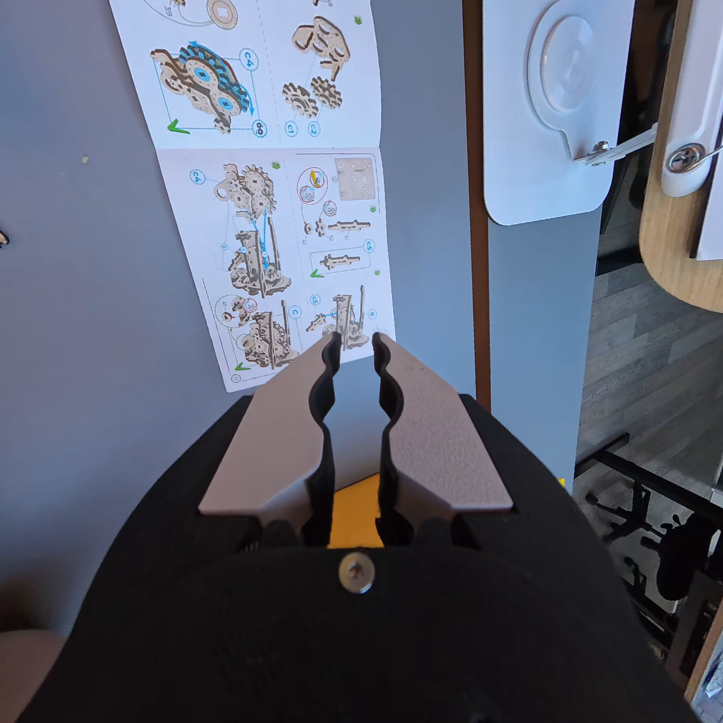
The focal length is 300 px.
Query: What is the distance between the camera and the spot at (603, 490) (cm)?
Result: approx. 218 cm
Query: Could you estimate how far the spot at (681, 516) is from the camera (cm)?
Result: approx. 285 cm
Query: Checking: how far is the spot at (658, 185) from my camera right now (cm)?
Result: approx. 16 cm
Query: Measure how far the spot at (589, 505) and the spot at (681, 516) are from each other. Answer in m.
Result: approx. 1.62 m
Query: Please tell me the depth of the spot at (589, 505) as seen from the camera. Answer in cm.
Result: approx. 215 cm
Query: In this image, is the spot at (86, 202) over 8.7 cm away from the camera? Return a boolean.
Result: true
